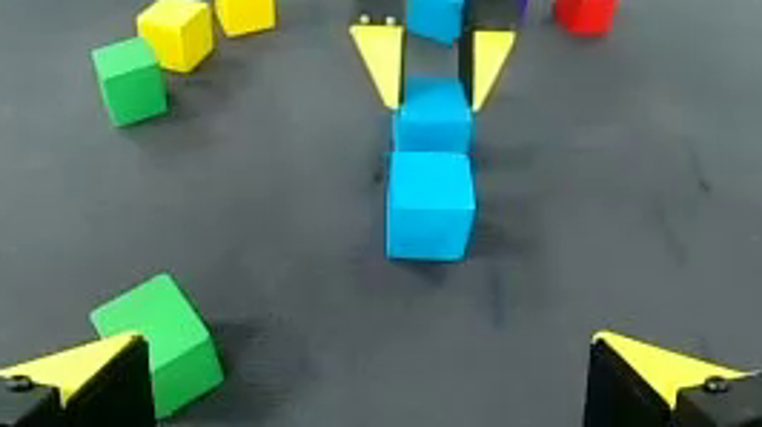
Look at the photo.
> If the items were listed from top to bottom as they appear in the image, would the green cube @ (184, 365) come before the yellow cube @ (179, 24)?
no
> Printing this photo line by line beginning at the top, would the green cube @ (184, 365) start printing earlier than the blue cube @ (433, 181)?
no
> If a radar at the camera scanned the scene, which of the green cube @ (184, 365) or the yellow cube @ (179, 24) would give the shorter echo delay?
the green cube
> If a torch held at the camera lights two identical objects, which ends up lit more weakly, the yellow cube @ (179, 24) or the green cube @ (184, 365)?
the yellow cube
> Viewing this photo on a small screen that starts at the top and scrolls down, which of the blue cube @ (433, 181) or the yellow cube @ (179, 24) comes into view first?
the yellow cube
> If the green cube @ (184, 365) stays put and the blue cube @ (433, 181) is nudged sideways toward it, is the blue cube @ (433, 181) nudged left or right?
left
